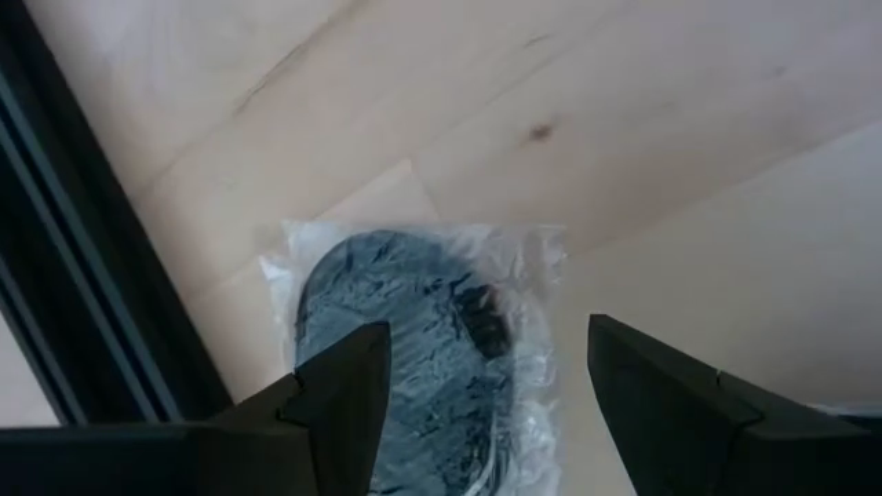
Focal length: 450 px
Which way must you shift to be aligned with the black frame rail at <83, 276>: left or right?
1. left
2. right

1.

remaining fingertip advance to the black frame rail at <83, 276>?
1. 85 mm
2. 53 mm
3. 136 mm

2.

